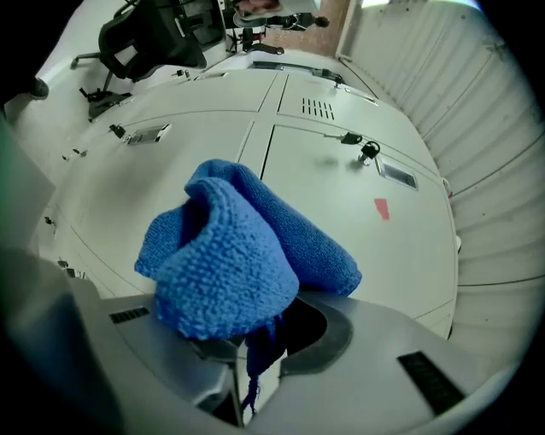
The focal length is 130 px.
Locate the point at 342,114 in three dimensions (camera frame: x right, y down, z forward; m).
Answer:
(0.137, -0.200, 0.193)

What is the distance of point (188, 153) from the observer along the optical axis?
0.481 ft

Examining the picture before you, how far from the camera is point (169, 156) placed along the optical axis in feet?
0.474

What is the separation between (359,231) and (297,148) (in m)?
0.128

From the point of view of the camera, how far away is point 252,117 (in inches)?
6.80

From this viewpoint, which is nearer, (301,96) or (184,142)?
(184,142)

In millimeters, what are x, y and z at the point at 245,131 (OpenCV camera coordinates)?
(-38, -123, 162)

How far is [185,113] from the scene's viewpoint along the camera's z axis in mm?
175

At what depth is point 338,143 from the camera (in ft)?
0.542

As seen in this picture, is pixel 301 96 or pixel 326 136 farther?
pixel 301 96

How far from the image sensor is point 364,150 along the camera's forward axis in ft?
0.473

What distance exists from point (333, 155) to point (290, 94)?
18.5 cm

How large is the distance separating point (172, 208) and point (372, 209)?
0.236m

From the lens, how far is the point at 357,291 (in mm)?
110

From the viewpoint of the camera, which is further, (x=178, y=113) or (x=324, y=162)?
(x=178, y=113)

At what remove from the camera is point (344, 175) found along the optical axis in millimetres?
149

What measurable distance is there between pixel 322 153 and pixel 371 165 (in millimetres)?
81

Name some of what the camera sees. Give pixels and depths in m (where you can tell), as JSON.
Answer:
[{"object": "blue cloth", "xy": [238, 254]}, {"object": "locker door", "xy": [325, 177], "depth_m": 0.146}]
